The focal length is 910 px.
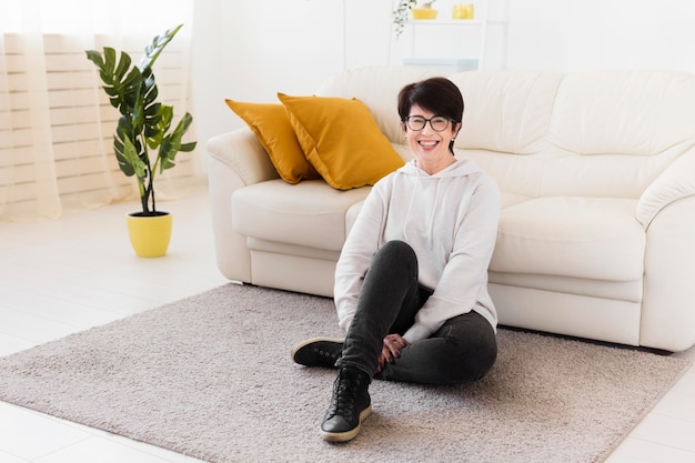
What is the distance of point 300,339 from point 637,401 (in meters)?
1.08

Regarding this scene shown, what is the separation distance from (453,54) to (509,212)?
273 cm

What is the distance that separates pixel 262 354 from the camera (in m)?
2.82

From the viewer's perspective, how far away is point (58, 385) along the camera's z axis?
102 inches

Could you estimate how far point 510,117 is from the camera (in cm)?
353

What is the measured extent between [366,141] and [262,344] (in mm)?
965

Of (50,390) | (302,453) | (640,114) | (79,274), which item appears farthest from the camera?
(79,274)

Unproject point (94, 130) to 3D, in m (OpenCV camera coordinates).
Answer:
(-1.48, -0.59, 5.31)

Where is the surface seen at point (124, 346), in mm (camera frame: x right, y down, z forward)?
(-713, 370, 2900)

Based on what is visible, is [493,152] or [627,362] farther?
[493,152]

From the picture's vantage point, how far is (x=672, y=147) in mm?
3184

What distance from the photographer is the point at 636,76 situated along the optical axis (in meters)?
3.35

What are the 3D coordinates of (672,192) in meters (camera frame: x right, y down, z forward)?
(0.97, -0.12, 2.70)

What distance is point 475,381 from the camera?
2572 mm

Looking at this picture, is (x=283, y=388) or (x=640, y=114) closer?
(x=283, y=388)

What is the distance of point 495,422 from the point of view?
2307mm

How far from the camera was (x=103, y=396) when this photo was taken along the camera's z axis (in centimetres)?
250

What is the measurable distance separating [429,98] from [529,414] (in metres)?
0.90

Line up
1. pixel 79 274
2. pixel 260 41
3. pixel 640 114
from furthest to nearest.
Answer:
pixel 260 41 > pixel 79 274 > pixel 640 114

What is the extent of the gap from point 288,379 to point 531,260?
0.85 meters

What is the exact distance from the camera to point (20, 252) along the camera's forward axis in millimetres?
4238

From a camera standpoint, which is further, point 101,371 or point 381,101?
point 381,101

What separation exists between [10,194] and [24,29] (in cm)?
89
